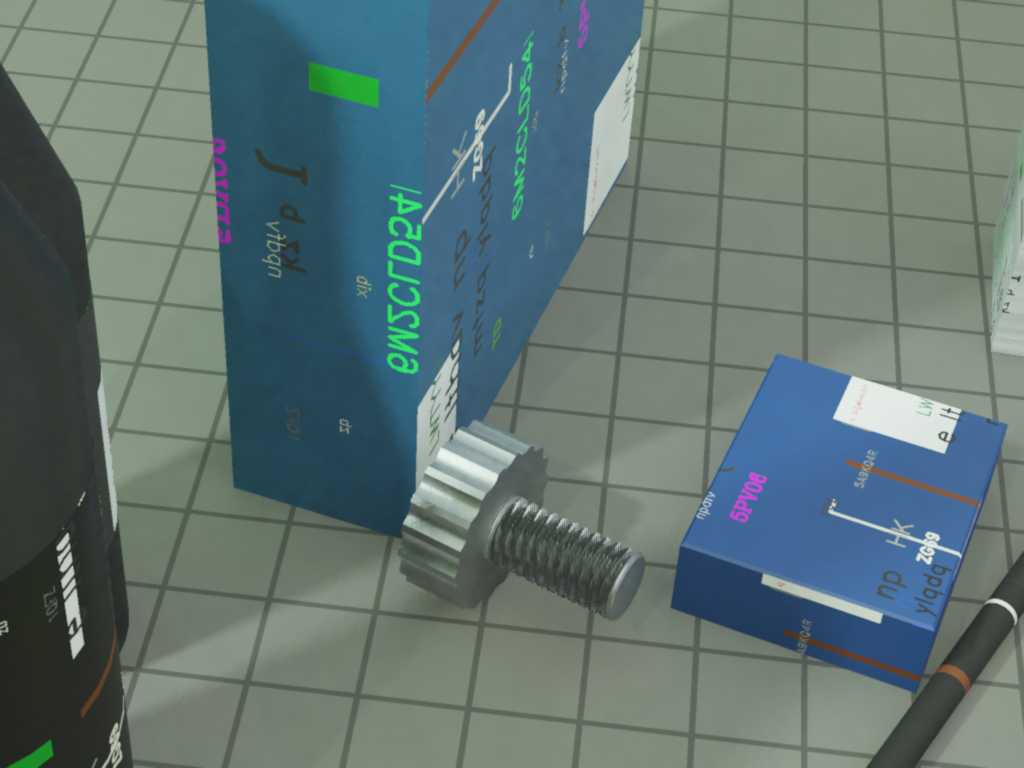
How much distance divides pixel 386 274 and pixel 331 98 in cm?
5.1

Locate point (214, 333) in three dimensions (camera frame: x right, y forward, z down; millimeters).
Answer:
(-93, 630, -16)

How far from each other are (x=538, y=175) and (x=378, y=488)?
0.343 ft

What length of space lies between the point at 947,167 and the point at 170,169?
27.1 cm

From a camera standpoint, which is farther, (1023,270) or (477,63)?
(1023,270)

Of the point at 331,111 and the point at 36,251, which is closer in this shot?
the point at 36,251

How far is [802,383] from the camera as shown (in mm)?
587

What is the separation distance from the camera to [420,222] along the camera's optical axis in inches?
19.36

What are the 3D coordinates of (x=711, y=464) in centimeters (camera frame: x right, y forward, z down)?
(5.9, 59.8, 2.4)

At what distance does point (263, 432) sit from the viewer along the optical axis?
0.561 metres

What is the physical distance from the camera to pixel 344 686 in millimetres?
530

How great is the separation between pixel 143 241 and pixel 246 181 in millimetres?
168

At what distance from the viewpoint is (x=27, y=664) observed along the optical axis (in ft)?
1.216

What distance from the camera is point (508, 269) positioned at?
23.05 inches

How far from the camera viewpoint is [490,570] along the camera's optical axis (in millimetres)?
547

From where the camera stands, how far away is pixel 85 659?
389 millimetres

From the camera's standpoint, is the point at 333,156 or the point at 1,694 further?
the point at 333,156
